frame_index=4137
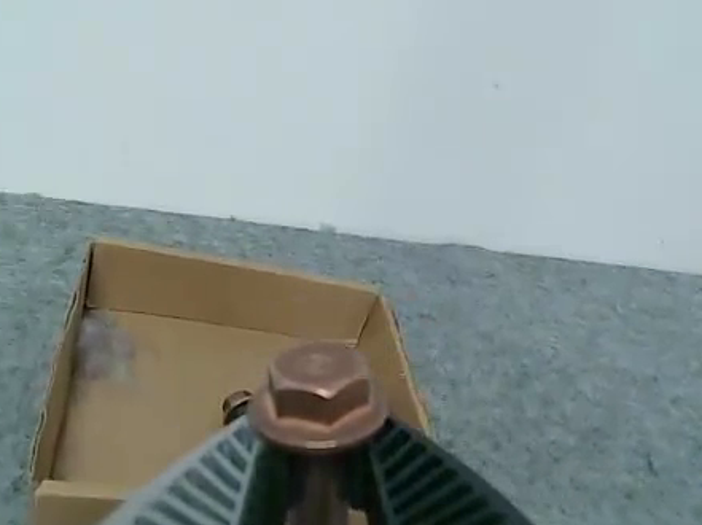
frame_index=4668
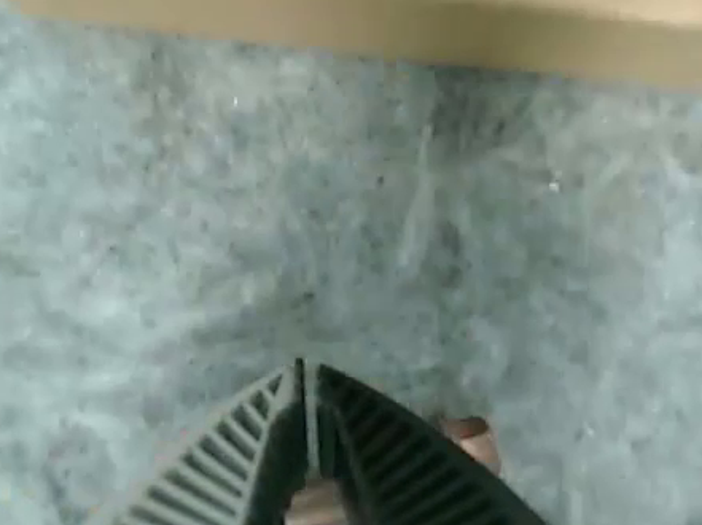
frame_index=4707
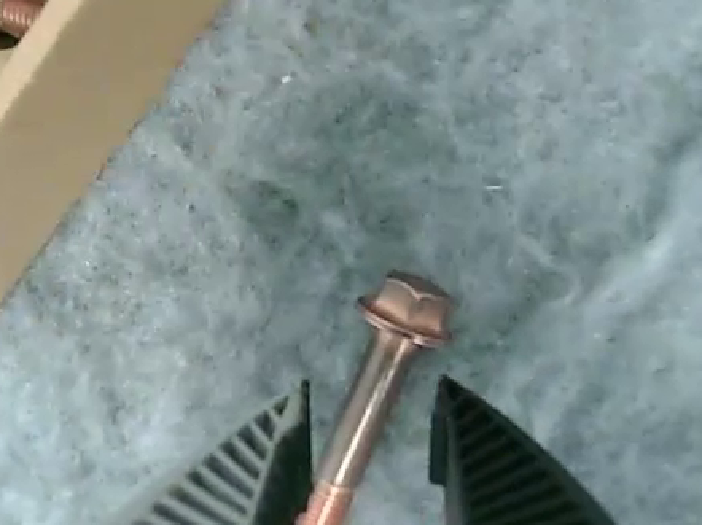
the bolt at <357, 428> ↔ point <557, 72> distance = 8.6 centimetres
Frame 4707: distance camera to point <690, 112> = 13.9 centimetres
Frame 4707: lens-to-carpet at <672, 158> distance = 14.0 centimetres
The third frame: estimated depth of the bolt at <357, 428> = 15.5 centimetres
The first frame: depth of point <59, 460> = 29.7 centimetres
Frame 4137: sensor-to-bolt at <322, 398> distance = 10.6 centimetres
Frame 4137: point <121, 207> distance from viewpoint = 46.8 centimetres
